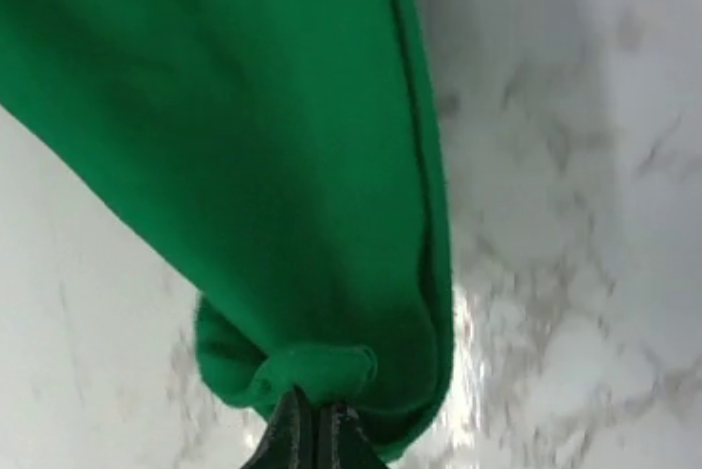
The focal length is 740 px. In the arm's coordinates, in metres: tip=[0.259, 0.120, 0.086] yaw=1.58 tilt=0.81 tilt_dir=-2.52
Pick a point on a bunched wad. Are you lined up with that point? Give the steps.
Bunched wad: pixel (315, 367)
Where the gripper would land if it went straight down: (409, 355)
Gap right in the image ≈ -0.002 m
Gap up in the image ≈ 0.008 m
Image right, in the arm's axes = (cos(yaw), sin(yaw)) = (cos(1.58), sin(1.58)) = (-0.009, 1.000)
Image up, in the arm's axes = (-sin(yaw), cos(yaw)) = (-1.000, -0.009)
Move = gap right × image right + gap up × image up = -0.002 × (-0.009, 1.000) + 0.008 × (-1.000, -0.009) = (-0.008, -0.002) m
Goal = tip + move = (0.259, 0.120) + (-0.008, -0.002) = (0.251, 0.118) m
Distance to move = √((-0.008)² + (-0.002)²) = 0.008 m
Lined up (within 0.02 m)? 0.008 < 0.02, so yes
